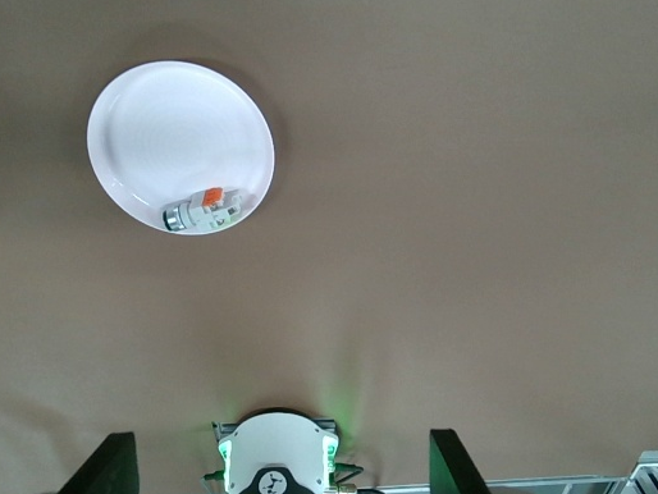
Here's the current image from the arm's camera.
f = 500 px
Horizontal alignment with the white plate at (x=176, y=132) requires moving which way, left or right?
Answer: left
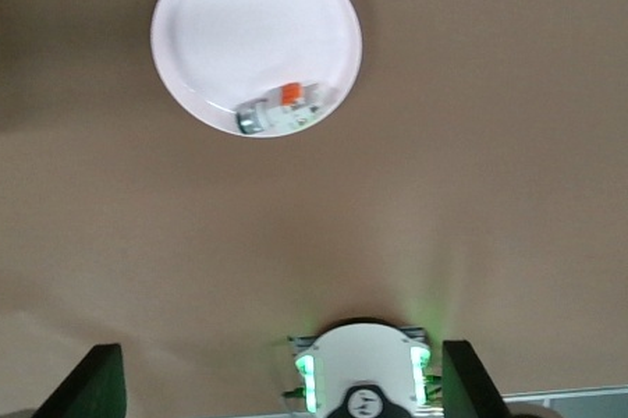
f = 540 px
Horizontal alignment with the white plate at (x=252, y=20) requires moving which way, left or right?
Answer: left
